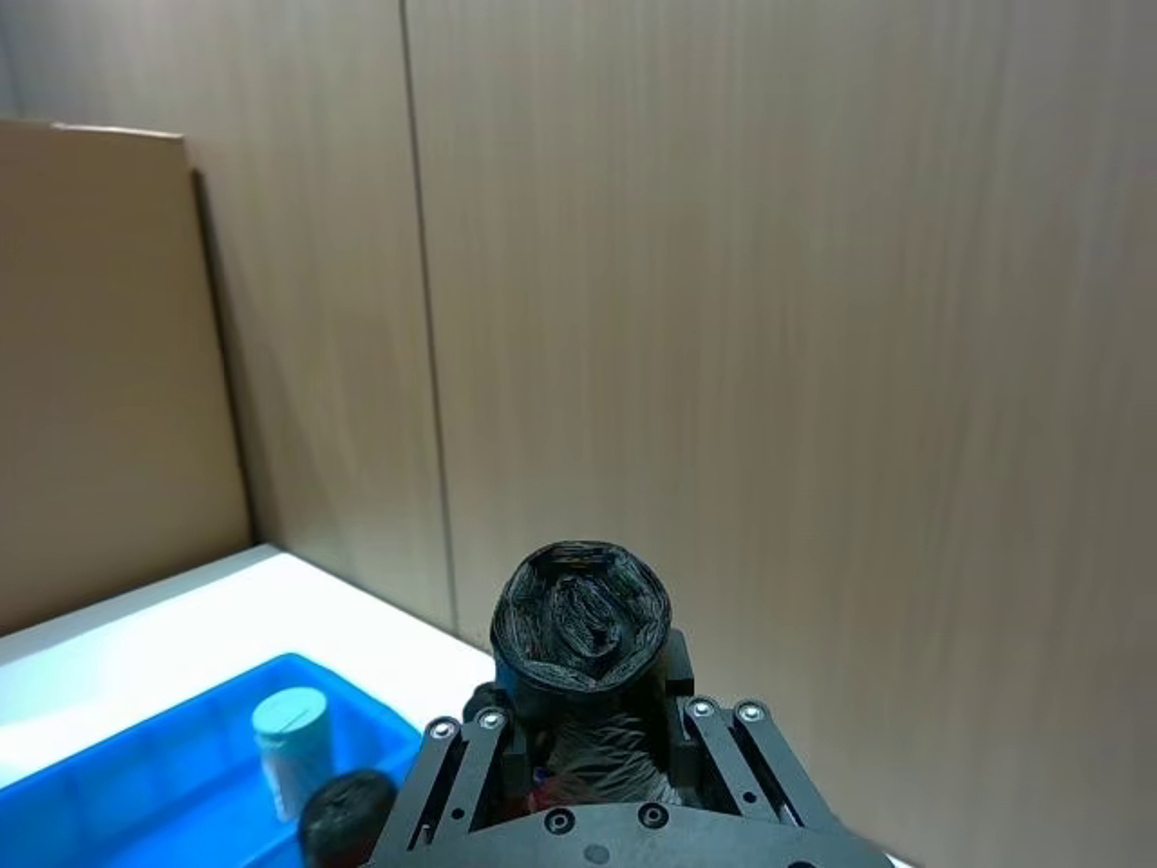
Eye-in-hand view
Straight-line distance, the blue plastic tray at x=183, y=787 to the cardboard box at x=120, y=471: 17.6in.
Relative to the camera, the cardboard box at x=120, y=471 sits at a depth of 32.5in.
